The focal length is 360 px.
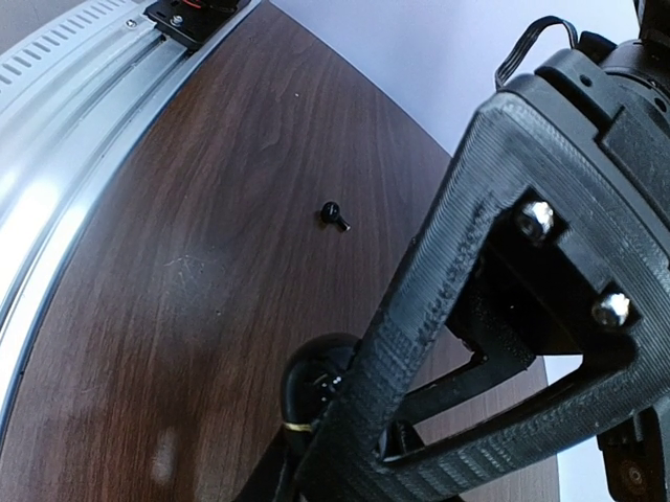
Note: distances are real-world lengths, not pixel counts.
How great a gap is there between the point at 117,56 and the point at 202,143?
0.343 feet

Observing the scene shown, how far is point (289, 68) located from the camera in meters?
0.377

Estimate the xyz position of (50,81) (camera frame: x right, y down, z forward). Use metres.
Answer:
(-0.192, -0.111, 0.162)

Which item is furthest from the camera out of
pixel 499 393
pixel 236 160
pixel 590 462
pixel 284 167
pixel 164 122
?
pixel 590 462

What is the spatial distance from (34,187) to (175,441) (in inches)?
6.00

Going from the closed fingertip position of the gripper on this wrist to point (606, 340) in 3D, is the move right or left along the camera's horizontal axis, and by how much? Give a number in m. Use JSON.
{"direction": "right", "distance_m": 0.046}

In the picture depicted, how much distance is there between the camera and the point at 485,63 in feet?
1.779

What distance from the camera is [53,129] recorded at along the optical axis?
156 mm

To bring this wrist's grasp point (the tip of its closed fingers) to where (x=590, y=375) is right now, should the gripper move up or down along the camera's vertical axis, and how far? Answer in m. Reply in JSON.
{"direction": "up", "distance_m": 0.032}

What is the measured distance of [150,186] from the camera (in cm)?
19.7

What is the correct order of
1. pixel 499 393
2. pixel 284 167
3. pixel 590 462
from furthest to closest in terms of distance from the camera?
pixel 590 462, pixel 499 393, pixel 284 167

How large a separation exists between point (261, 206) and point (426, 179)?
1.037 feet

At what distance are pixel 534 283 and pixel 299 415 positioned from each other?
0.062 m

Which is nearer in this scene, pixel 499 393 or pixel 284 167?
pixel 284 167

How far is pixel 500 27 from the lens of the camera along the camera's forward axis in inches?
19.13

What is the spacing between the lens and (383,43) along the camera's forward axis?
1.735 ft

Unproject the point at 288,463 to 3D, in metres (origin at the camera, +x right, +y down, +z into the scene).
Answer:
(-0.012, 0.051, 0.073)

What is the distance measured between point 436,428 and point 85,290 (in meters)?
0.290

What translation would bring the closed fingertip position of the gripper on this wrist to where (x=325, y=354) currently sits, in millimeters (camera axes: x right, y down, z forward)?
(-6, -26, 1)

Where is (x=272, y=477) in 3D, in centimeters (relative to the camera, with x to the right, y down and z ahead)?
(-1.5, 5.0, 6.6)

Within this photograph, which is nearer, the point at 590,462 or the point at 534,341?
the point at 534,341

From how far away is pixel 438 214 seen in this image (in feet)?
0.179

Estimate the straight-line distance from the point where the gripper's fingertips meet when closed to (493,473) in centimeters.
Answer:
5.2

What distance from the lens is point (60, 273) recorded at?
0.455 feet

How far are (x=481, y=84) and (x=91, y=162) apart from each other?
62.8cm

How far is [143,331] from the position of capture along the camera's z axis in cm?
16.1
